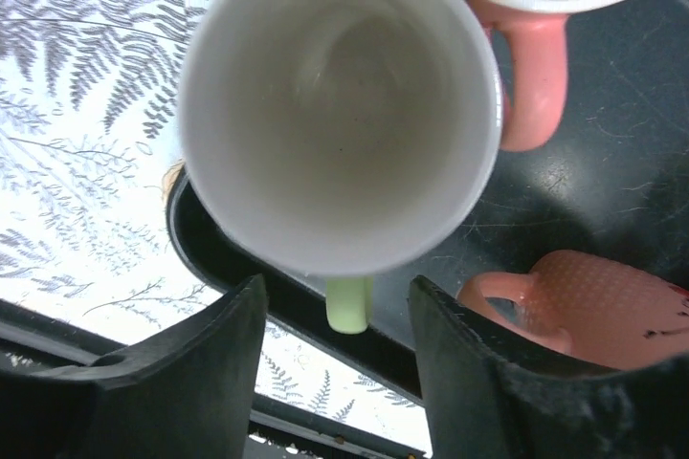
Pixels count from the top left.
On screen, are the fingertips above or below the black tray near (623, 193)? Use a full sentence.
In the shot, the fingertips are below the black tray near (623, 193).
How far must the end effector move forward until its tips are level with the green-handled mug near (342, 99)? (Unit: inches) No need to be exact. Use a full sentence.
The axial distance from the jaws to the green-handled mug near (342, 99) is 3 inches.
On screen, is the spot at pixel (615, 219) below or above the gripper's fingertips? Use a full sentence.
In the picture, the spot at pixel (615, 219) is above the gripper's fingertips.
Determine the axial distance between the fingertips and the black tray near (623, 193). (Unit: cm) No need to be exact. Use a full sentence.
Along the tool axis, the black tray near (623, 193) sits beyond the tool tip by 7 centimetres.
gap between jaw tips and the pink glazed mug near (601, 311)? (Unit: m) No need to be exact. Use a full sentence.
The pink glazed mug near (601, 311) lies roughly 0.10 metres from the fingertips.
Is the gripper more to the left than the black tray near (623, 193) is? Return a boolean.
true
